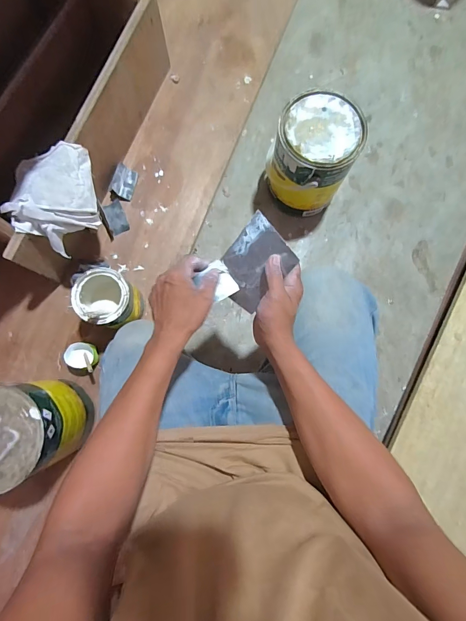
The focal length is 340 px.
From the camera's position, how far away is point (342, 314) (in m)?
0.461

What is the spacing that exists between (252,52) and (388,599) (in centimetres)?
106.5

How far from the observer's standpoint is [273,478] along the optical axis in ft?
1.399

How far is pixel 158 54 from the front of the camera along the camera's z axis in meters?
0.775

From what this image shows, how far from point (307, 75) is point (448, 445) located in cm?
93.4

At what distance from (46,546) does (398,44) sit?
124.0cm

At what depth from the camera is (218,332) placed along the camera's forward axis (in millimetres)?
770

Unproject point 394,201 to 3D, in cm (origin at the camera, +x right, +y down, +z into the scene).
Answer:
(38.6, -26.1, 81.0)

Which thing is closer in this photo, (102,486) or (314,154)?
(102,486)

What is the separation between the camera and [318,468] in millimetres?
390

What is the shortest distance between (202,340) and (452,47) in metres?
1.003

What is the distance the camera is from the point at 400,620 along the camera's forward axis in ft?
0.760

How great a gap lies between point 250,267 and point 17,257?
424mm

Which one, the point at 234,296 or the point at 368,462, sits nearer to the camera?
the point at 368,462

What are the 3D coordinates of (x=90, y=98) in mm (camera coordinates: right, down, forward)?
(-271, -403, 641)

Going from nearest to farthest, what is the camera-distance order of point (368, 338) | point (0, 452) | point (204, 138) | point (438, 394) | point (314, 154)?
1. point (368, 338)
2. point (0, 452)
3. point (314, 154)
4. point (438, 394)
5. point (204, 138)

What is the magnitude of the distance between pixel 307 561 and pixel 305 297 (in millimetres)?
300

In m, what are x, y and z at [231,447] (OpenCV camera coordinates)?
(-0.002, 0.188, 0.466)

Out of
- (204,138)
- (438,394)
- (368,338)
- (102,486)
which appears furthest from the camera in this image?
(204,138)

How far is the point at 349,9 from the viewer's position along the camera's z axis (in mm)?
901

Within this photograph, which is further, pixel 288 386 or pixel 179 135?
pixel 179 135

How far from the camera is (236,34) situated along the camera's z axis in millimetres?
864

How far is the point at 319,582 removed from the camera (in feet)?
0.904
